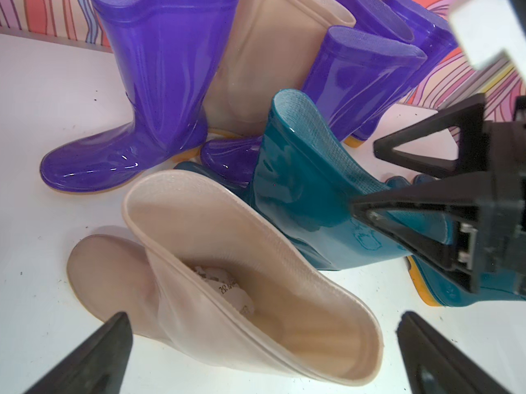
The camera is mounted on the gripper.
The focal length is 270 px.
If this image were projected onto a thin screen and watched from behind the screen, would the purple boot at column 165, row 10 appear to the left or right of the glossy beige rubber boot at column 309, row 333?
right
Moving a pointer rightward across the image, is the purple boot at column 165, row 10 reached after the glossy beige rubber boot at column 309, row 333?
no
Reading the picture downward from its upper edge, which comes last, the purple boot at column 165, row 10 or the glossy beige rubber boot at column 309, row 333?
the glossy beige rubber boot
